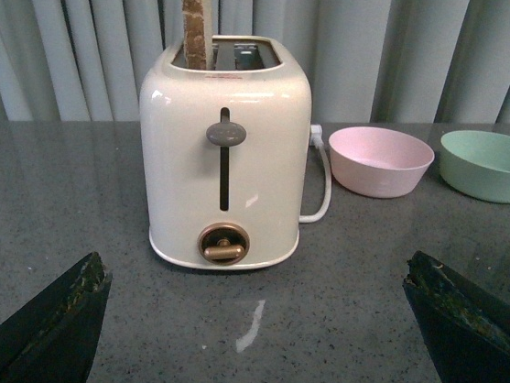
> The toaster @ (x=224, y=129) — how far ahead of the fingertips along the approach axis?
5.0 in
